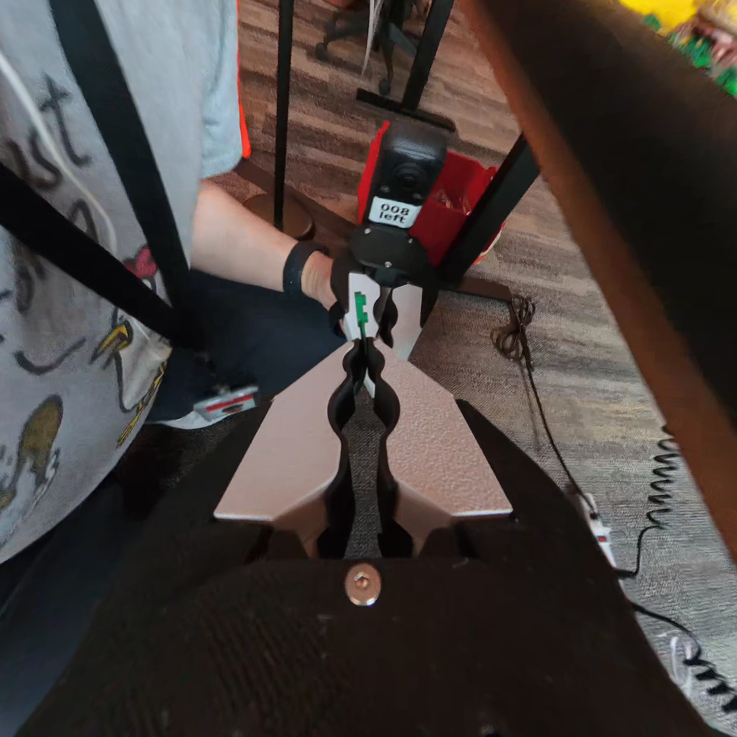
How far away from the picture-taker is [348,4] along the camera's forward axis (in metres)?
2.100

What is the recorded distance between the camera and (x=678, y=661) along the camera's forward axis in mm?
717

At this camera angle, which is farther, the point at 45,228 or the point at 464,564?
the point at 45,228

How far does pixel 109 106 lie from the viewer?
0.139 meters

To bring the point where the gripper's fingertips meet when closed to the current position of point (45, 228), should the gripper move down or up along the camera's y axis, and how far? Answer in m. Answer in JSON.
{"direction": "up", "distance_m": 0.045}

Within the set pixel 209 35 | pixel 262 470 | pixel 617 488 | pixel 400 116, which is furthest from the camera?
pixel 400 116

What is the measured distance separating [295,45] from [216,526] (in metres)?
2.468

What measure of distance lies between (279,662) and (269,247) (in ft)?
1.119

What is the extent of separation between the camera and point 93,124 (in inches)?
5.50

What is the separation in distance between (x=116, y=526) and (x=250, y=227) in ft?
1.009

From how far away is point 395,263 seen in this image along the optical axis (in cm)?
26.1

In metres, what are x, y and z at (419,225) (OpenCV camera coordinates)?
(0.158, -0.444, 0.959)

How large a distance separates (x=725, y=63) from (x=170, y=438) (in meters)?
1.085

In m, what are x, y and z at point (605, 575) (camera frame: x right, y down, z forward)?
(0.042, 0.036, 0.054)

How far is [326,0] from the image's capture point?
209.6 centimetres

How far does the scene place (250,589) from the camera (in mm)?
50

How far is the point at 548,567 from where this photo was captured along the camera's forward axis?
0.056 metres

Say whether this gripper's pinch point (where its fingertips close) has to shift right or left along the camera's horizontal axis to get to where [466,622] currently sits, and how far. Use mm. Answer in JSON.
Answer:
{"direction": "right", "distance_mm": 16}

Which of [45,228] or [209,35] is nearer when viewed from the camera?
[45,228]

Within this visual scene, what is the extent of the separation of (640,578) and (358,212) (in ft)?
4.706

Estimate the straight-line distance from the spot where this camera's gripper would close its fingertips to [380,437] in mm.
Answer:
677

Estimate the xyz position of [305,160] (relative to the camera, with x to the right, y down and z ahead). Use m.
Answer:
(-0.254, -0.841, 1.251)

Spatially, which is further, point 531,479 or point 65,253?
point 65,253

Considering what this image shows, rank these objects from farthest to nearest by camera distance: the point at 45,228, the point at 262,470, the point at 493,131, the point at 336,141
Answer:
the point at 493,131, the point at 336,141, the point at 45,228, the point at 262,470

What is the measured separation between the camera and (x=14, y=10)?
10.4cm

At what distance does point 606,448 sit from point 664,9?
1011 mm

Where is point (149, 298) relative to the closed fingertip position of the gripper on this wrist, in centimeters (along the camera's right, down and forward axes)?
(-14.5, -3.4, 5.3)
